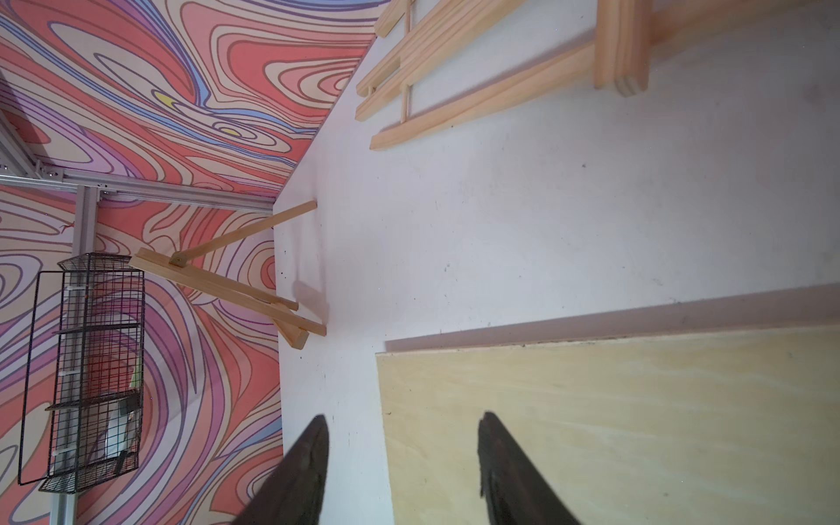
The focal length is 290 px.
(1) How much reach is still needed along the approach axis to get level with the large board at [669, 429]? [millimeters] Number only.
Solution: 34
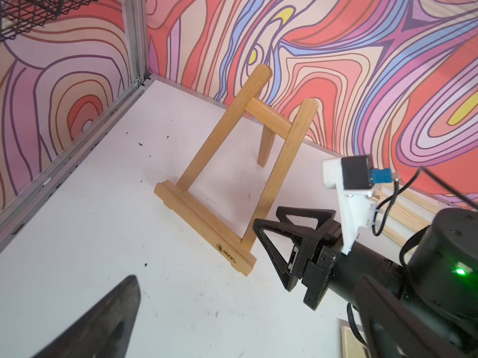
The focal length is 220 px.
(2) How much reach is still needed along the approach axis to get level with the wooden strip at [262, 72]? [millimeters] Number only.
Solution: 221
